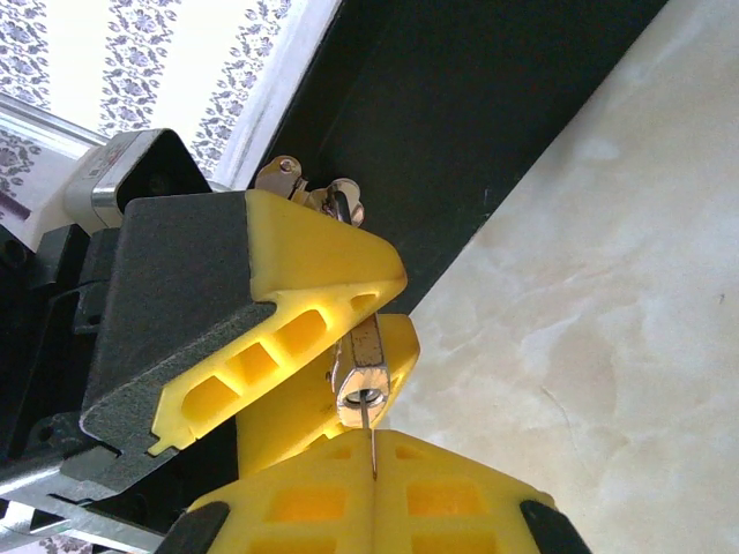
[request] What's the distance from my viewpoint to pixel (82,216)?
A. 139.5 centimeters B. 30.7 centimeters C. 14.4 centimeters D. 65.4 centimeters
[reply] C
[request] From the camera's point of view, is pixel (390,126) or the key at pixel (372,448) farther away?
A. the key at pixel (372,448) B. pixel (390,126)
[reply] B
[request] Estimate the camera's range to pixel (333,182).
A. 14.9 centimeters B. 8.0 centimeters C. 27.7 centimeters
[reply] A
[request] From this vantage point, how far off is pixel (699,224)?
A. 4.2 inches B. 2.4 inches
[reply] A
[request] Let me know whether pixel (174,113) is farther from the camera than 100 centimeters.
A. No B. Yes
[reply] A
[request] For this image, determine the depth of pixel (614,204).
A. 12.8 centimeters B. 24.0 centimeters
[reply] A
